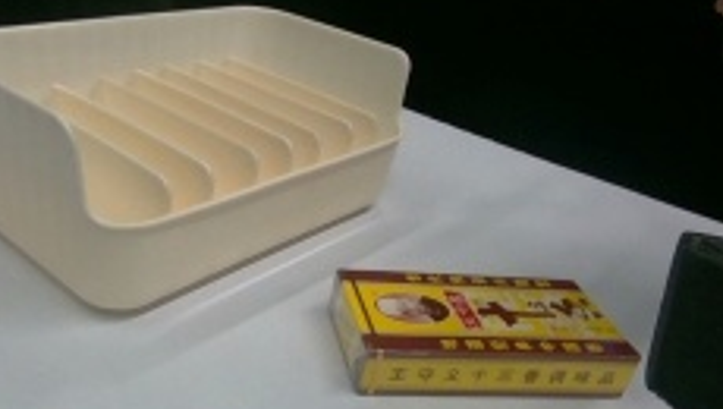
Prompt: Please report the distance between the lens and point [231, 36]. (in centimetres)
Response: I'd say 45.1 cm.

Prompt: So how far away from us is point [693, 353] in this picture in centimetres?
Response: Roughly 8.7 cm from the viewpoint.

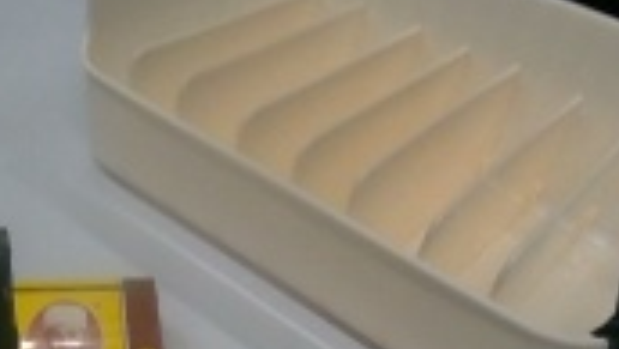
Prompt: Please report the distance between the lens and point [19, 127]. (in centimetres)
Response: I'd say 34.7 cm.

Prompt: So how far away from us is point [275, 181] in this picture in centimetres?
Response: Roughly 26.0 cm from the viewpoint.

